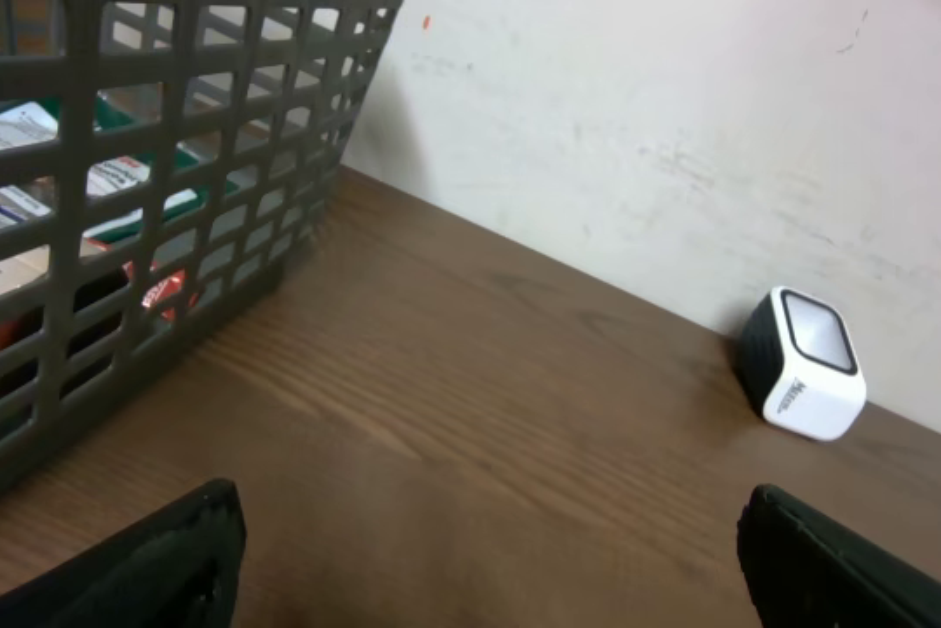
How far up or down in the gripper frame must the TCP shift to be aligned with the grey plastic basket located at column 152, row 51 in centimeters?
6.9 cm up in the tool frame.

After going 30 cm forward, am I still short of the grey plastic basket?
Nope.

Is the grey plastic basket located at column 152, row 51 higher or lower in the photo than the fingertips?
In the photo, the grey plastic basket located at column 152, row 51 appears higher than the fingertips.

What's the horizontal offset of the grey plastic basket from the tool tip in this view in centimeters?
I'd say 9.5 cm left.

